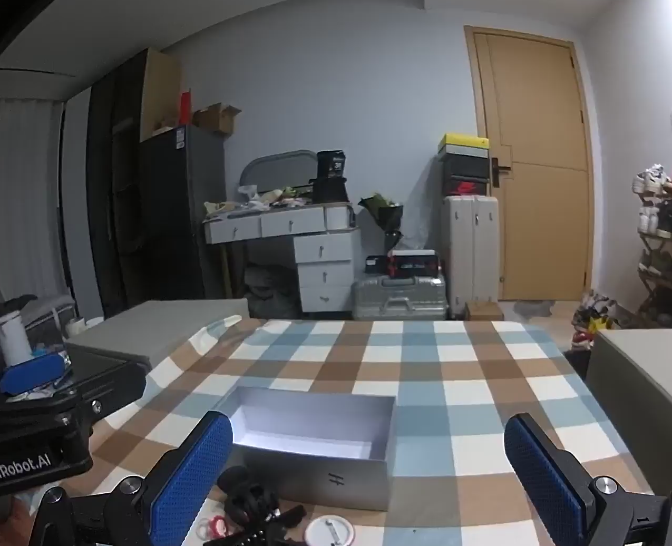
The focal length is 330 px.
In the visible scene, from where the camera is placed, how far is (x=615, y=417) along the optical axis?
0.976ft

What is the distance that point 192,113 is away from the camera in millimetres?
2302

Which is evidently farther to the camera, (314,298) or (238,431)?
(314,298)

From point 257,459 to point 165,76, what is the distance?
2.99 meters

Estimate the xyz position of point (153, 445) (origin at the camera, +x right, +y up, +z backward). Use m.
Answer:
(-0.238, -0.203, -0.321)

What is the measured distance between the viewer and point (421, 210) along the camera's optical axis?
2.15 m

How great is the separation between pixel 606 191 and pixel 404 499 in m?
2.54

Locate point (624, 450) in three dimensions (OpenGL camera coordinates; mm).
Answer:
(310, -180, -205)

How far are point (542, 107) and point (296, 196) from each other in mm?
1859

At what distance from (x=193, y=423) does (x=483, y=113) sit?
2.37m

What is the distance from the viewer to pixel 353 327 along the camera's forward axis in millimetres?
682

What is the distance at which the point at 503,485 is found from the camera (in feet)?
0.72

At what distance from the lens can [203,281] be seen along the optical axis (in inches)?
80.70

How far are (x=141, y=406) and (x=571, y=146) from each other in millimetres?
2683

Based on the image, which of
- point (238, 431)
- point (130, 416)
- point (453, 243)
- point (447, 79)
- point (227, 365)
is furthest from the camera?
point (447, 79)

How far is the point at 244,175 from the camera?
7.487 ft

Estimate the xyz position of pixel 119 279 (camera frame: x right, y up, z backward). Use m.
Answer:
(-1.826, 0.021, -2.308)

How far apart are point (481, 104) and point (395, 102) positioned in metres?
0.60

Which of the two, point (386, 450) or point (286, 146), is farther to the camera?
point (286, 146)

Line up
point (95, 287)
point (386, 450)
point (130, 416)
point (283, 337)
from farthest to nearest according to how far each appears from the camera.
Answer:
point (95, 287) > point (283, 337) > point (130, 416) > point (386, 450)

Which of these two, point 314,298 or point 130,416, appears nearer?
point 130,416

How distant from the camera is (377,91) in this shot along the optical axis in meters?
2.04

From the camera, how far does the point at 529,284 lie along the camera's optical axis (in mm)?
2062
